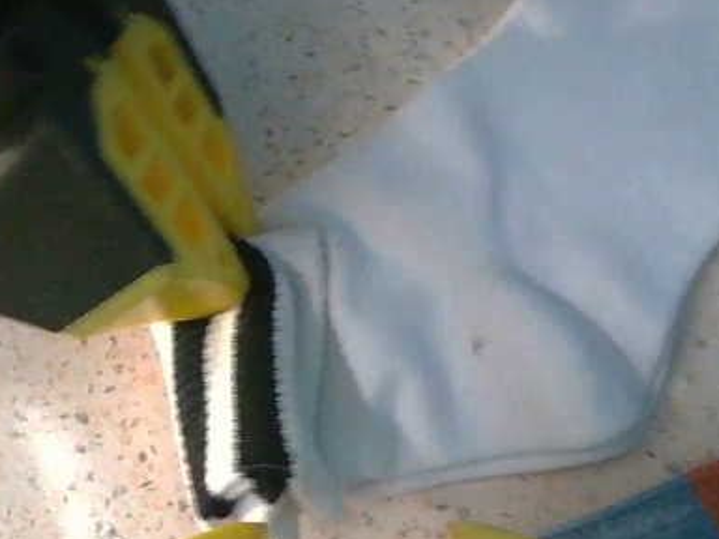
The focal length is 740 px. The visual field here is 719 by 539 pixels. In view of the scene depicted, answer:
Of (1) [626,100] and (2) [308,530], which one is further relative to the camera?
(1) [626,100]

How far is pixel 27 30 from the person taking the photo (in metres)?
0.119

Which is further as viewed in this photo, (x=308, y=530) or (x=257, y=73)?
(x=257, y=73)

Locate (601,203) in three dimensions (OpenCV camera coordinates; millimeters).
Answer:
(60, -16, 182)

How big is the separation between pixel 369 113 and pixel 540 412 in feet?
0.300

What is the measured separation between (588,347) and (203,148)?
9.9cm

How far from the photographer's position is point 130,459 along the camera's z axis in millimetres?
183

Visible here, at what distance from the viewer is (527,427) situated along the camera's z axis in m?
0.168

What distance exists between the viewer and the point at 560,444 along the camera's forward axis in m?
0.165

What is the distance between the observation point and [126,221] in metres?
0.129

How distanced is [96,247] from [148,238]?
0.010 metres

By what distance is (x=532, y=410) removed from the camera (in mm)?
169

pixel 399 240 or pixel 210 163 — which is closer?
pixel 210 163

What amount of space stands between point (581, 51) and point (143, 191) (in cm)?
12.5

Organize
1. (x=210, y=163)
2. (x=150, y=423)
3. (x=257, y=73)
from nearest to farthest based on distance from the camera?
(x=210, y=163) → (x=150, y=423) → (x=257, y=73)

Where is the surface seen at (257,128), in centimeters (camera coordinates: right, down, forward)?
(-2.9, -4.0, 20.7)

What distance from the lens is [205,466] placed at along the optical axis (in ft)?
0.480

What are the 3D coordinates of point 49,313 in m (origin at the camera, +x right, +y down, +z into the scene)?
(-0.063, 0.009, 0.148)

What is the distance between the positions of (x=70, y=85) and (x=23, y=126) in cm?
1.1

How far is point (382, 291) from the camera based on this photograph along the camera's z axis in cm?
18.3

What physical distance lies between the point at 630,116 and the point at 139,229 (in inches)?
4.97

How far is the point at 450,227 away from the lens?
18.7cm

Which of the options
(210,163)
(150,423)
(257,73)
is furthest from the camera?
(257,73)
